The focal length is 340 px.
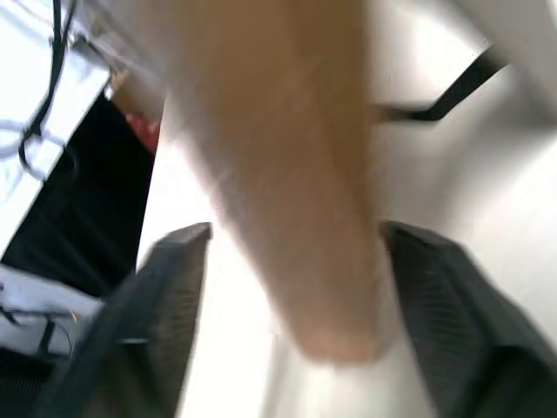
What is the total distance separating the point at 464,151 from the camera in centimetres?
14.6

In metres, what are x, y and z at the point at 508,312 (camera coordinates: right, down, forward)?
(0.042, 0.019, 0.061)

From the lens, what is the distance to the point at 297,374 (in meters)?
0.139

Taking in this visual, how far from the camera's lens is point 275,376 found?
0.143 metres

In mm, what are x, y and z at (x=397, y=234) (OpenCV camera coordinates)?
(31, 7, 88)

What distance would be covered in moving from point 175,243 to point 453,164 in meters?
0.123

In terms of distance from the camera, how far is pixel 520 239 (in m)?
0.119

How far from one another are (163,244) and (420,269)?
0.058m

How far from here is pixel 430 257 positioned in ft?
0.239

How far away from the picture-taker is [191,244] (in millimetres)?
78

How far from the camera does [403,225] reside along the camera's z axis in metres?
0.090

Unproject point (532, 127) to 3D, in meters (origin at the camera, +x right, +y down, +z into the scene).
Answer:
(0.103, -0.032, 0.135)

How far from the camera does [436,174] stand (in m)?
0.149

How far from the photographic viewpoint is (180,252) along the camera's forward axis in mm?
74
